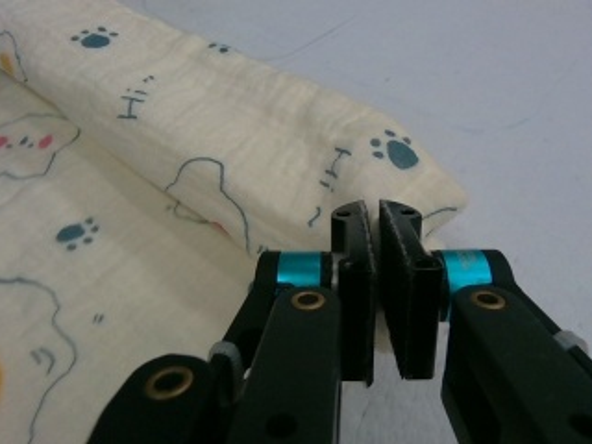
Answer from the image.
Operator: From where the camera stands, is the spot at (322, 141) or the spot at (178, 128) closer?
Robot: the spot at (322, 141)
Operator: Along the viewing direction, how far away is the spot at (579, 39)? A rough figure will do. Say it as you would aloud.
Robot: twenty-three centimetres
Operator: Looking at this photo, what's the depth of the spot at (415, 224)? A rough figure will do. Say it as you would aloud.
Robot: nine centimetres
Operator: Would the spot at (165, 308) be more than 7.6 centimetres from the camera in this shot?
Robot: yes
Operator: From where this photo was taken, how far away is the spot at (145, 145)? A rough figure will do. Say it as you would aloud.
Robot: fourteen centimetres
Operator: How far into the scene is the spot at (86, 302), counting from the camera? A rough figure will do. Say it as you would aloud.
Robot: fifteen centimetres
